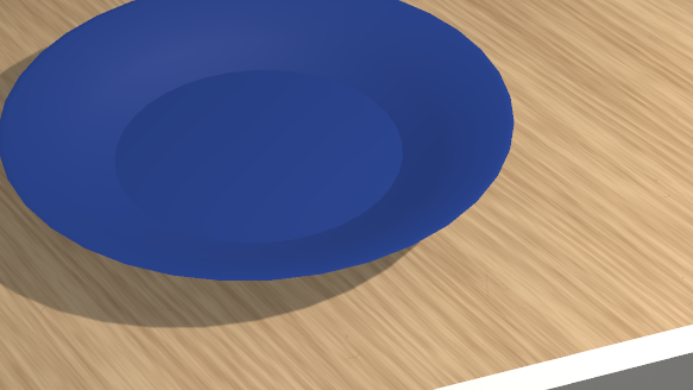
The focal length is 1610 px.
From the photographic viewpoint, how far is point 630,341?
10.96 inches

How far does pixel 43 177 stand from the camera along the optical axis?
646mm

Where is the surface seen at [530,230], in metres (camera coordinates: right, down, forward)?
(0.074, 0.014, 0.647)

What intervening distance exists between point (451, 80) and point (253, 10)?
0.105 meters

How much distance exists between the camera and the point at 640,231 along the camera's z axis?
0.646 meters

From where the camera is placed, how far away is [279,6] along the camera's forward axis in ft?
2.447

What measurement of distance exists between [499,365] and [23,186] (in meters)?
0.200

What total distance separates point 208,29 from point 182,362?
8.02 inches

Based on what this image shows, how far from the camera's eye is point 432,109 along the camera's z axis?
0.695 m

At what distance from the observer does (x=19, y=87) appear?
68.5cm

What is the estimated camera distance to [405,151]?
2.233ft

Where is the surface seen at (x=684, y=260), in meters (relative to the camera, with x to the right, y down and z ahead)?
(0.133, 0.026, 0.631)

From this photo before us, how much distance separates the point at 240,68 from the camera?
0.730 m
